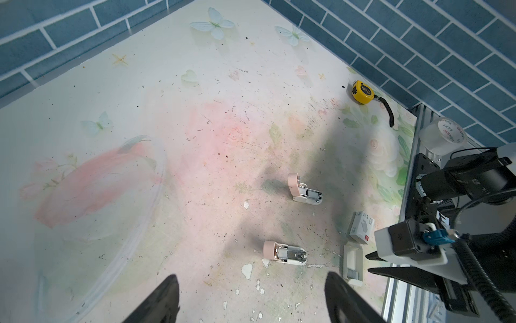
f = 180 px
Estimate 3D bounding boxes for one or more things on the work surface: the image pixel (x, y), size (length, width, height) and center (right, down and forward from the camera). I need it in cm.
1. pink and white stapler: [300, 192]; [9.1, 2.9, 6.0]; [8.8, 5.2, 33.7] cm

